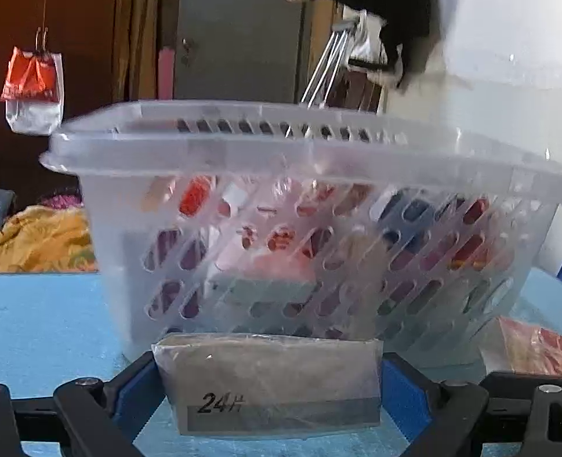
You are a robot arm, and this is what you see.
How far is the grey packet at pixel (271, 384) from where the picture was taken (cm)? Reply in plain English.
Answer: About 12.8 cm from the camera.
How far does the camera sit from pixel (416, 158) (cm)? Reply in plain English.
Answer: 17.1 cm, roughly.
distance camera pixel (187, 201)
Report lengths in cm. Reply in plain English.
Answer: It's roughly 17.4 cm from the lens.
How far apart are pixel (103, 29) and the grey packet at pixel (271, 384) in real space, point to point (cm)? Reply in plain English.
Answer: roughly 231.3 cm
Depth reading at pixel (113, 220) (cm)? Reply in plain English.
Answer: 17.7 cm from the camera.
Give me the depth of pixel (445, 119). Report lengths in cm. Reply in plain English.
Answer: I'd estimate 117.6 cm.
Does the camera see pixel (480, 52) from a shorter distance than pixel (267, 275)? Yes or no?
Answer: no
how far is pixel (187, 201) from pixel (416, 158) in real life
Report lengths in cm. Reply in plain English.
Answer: Roughly 9.5 cm in a straight line.
